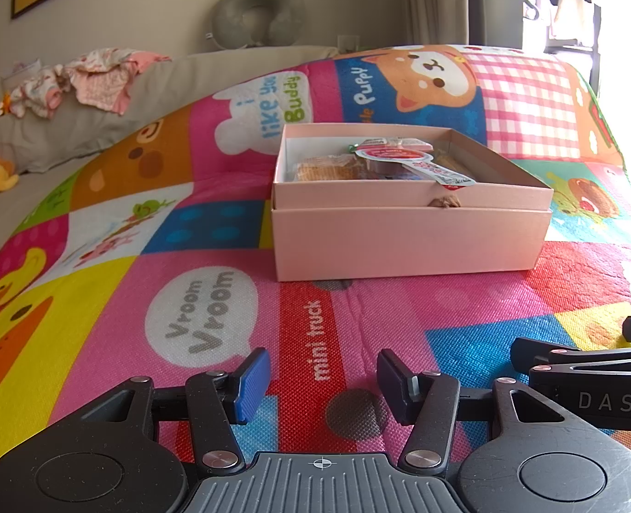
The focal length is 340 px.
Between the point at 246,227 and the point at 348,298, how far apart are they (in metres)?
0.117

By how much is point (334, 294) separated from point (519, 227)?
0.138 meters

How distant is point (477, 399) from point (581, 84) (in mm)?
626

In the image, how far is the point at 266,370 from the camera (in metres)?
0.135

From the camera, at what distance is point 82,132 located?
950 millimetres

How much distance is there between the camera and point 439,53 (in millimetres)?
429

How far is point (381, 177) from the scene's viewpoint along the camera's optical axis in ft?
0.780

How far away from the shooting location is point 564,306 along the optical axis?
0.196m

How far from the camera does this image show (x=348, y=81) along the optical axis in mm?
407

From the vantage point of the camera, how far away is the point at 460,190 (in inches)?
7.74

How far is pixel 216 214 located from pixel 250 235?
0.056 m

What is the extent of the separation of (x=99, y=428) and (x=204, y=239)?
0.720ft

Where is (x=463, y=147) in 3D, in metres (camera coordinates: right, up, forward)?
(0.152, 0.115, 0.321)

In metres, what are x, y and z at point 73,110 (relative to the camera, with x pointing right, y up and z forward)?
(-0.849, 0.526, 0.907)

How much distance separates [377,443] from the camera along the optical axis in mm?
125

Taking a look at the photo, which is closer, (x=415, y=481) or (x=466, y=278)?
(x=415, y=481)

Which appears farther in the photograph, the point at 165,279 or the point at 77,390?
the point at 165,279

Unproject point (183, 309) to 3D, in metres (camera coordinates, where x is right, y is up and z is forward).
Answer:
(-0.081, -0.031, 0.196)

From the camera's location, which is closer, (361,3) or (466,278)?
(466,278)

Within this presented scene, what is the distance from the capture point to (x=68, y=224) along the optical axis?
1.286ft

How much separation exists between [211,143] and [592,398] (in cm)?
44.3

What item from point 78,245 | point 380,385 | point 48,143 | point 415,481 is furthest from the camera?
point 48,143

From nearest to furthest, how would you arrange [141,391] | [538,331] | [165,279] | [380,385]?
[141,391]
[380,385]
[538,331]
[165,279]
